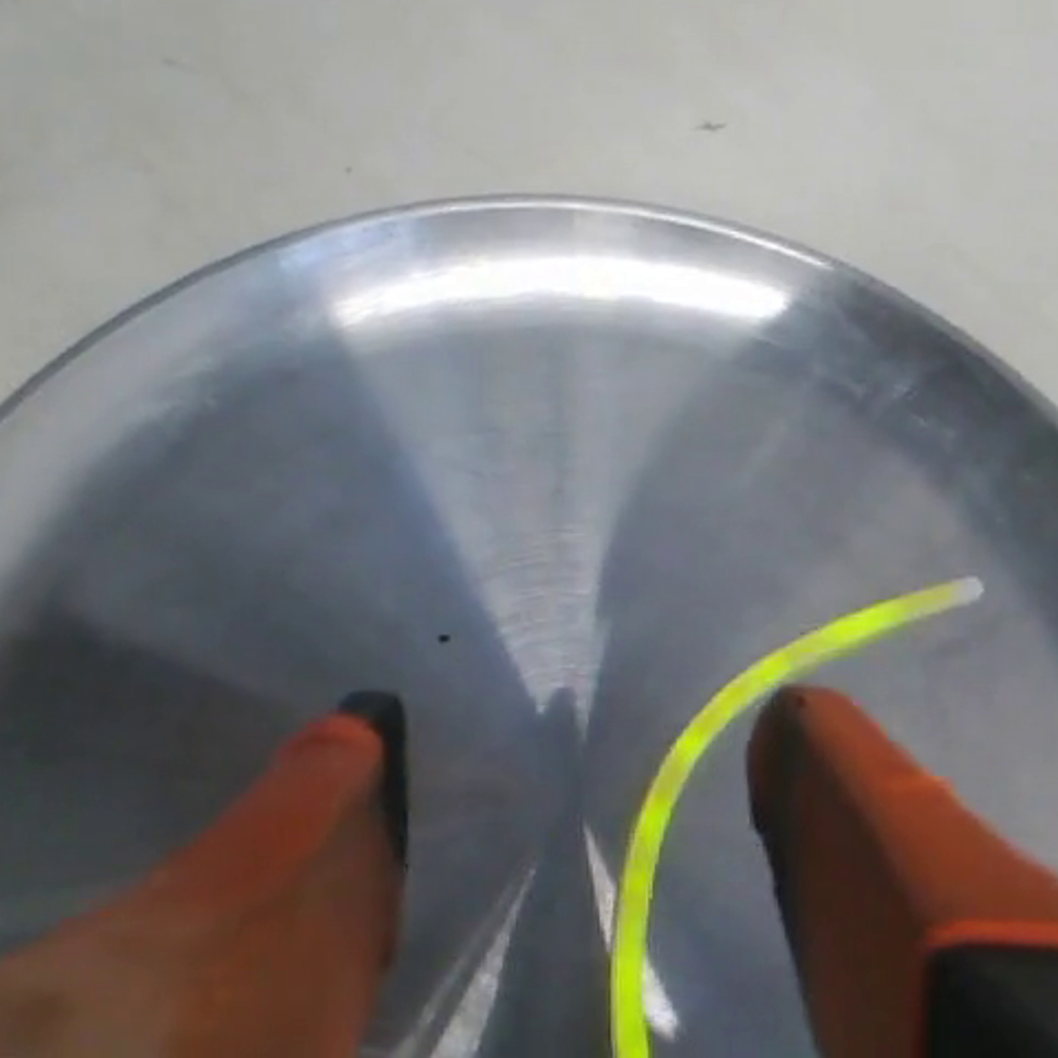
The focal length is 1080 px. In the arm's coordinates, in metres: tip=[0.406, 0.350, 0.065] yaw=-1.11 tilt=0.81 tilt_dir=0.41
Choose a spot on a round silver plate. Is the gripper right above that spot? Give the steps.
Round silver plate: at (521, 463)
Spot straight below the gripper: (559, 865)
Offset right in the image ≈ -0.010 m
Offset up in the image ≈ 0.081 m
Image right, in the arm's axes = (cos(yaw), sin(yaw)) = (cos(-1.11), sin(-1.11)) = (0.445, -0.896)
Image up, in the arm's axes = (-sin(yaw), cos(yaw)) = (0.896, 0.445)
Move = offset right × image right + offset up × image up = -0.010 × (0.445, -0.896) + 0.081 × (0.896, 0.445) = (0.068, 0.045) m
Goal = tip + move = (0.406, 0.350) + (0.068, 0.045) = (0.474, 0.395) m
Distance to move = √(0.068² + 0.045²) = 0.082 m
Lined up (within 0.02 m)? 0.082 ≥ 0.02, so no
